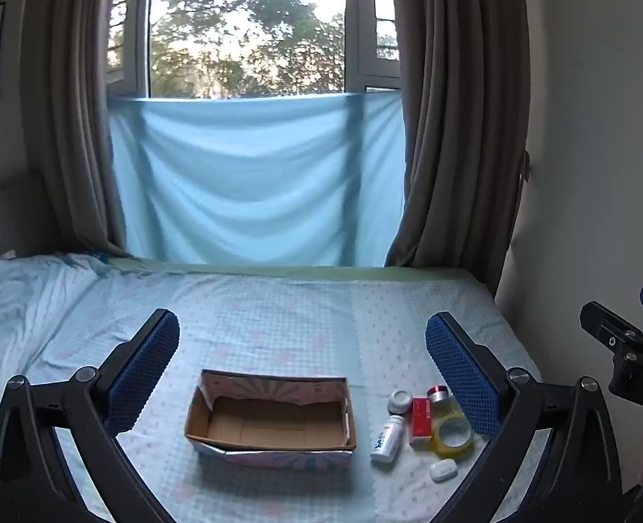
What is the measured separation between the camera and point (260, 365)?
716 mm

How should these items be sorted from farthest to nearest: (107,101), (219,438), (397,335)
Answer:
(107,101)
(397,335)
(219,438)

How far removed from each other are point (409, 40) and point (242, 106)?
0.664 meters

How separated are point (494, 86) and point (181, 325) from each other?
4.214 feet

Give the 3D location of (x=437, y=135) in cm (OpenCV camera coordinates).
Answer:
(37.9, -39.5, 83.1)

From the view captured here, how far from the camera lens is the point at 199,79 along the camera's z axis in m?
0.948

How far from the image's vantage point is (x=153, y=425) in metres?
0.520

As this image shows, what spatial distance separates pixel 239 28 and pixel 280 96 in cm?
34.9

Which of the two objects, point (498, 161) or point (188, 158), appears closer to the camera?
point (498, 161)

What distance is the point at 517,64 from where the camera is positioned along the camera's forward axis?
0.684 metres

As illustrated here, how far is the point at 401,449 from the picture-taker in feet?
1.723

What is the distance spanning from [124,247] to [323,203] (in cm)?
99.5

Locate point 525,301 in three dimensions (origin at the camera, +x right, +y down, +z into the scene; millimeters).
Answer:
(777, 173, 919)

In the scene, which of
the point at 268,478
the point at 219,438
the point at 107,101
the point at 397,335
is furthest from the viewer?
the point at 107,101

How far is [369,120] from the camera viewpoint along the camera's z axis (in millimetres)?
1025

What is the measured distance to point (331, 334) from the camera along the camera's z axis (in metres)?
0.821

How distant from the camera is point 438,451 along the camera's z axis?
0.496 metres

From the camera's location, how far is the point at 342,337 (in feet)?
2.665

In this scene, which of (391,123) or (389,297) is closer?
(389,297)

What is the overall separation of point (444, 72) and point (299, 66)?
553 mm

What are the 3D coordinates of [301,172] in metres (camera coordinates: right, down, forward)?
(-0.079, -0.352, 1.126)

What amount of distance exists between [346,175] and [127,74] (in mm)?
1072
